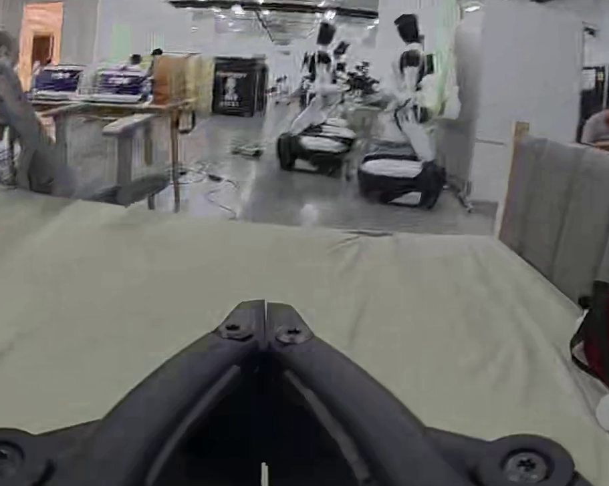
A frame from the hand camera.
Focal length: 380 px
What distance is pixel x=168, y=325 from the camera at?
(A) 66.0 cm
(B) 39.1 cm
(A) 66.0 cm
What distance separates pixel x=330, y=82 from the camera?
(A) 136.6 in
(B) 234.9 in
(A) 136.6 in
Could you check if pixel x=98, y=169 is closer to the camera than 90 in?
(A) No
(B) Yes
(B) Yes
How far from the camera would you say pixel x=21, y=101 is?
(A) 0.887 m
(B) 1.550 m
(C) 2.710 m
(A) 0.887 m
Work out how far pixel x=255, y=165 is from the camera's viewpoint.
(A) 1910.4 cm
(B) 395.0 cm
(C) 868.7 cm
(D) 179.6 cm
(B) 395.0 cm
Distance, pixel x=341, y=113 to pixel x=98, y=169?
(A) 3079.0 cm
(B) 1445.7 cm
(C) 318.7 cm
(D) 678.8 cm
(C) 318.7 cm
